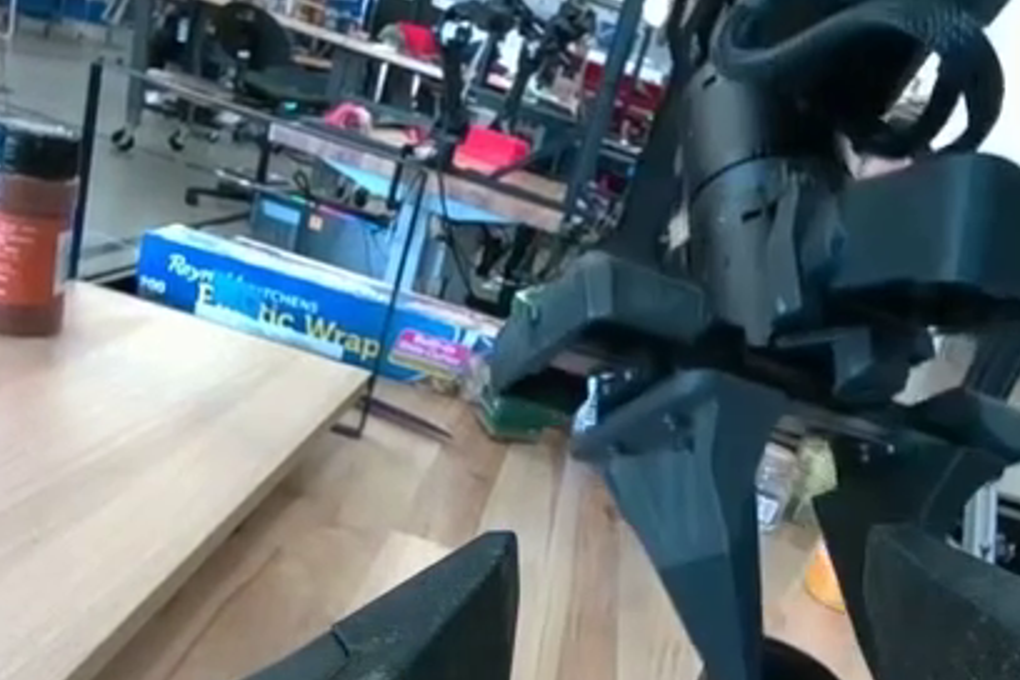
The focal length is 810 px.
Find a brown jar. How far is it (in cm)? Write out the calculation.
Location: (23, 151)
Edge pixels: (12, 333), (26, 118)
Size in pixels = √((26 - 12)² + (333 - 118)²) = 215 px
Physical size ≈ 10.7 cm
Depth = focal length × physical size / size in pixels = 810 × 10.7 / 215 = 40.3 cm
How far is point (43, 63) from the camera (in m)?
3.76
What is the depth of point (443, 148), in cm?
216.7
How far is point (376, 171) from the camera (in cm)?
210.1
